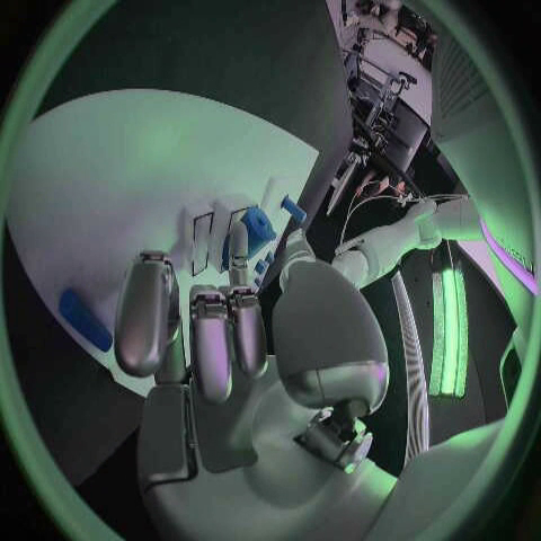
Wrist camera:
Input: Is the point at column 321, row 138 or the point at column 291, row 144 the nearer one? Tell me briefly.
Output: The point at column 291, row 144 is the nearer one.
Input: Tell me the distance from the viewpoint to the point at column 393, row 311. Tell me briefly.
Output: It's 189.6 cm away.
Input: Would the point at column 296, row 124 be more than 40 cm from the camera in this shot? Answer yes or no.
Output: no
Input: What's the z-distance of the point at column 187, row 125 from the camera? Tell me briefly.
Output: 6.7 cm or so.
Input: What's the camera's distance to the point at column 329, row 127? Tell me briefly.
Output: 24.1 cm from the camera.
